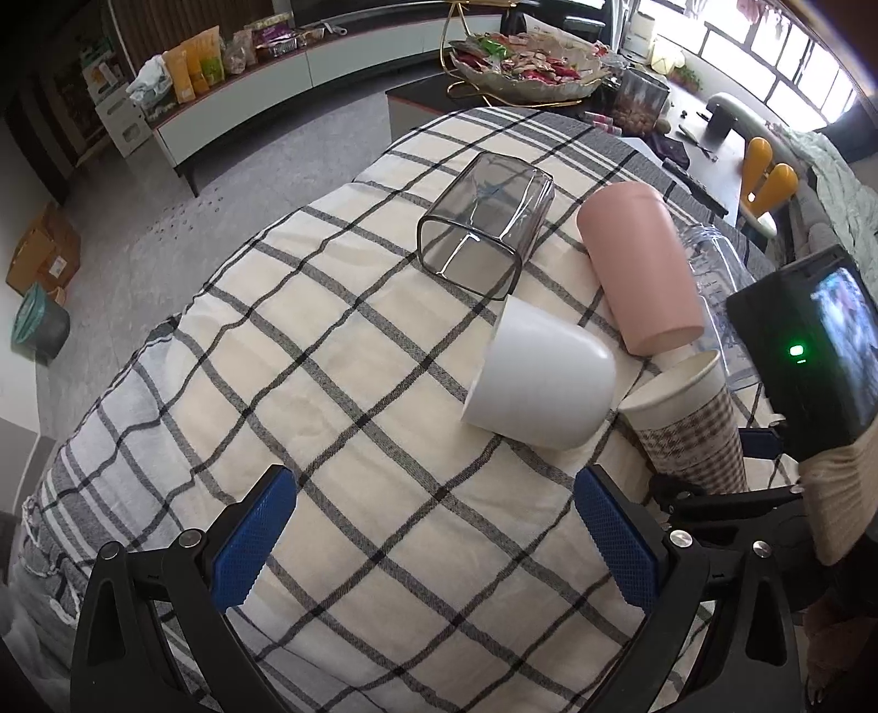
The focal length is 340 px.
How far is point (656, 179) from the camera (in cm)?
28.1
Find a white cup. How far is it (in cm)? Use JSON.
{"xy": [544, 384], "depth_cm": 13.7}
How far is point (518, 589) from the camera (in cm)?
15.7
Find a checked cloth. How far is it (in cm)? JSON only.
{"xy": [434, 570], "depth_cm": 16.1}
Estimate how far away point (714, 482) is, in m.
0.126
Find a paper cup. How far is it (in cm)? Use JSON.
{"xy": [681, 417], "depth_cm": 13.5}
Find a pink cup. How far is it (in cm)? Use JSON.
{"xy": [632, 243], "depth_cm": 17.4}
